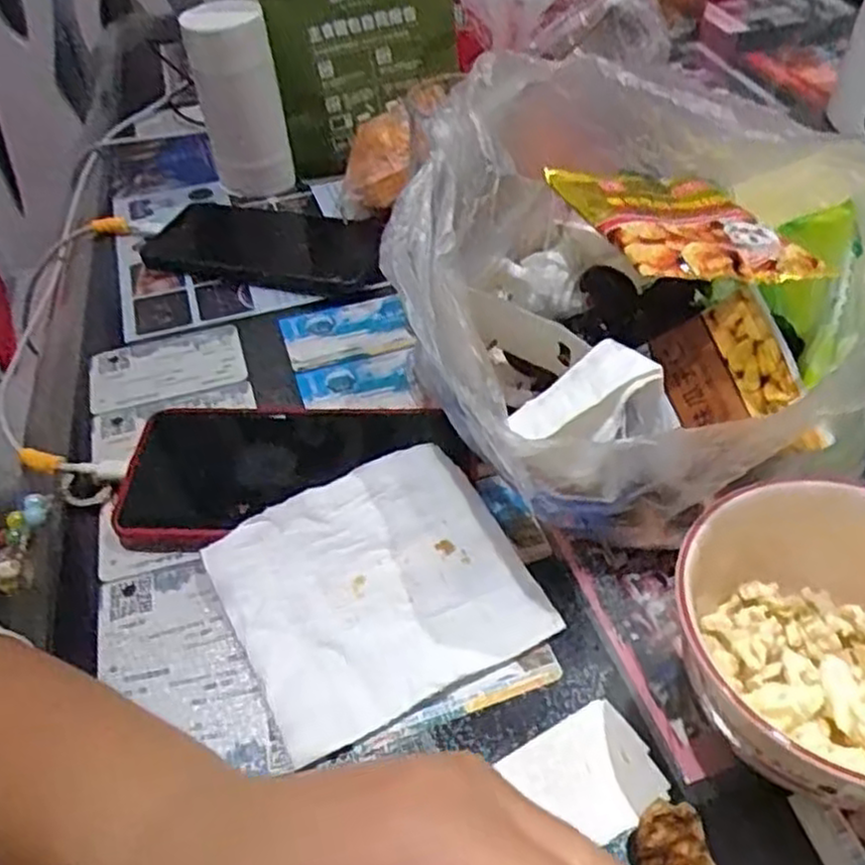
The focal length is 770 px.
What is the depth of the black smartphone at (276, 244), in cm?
53.7
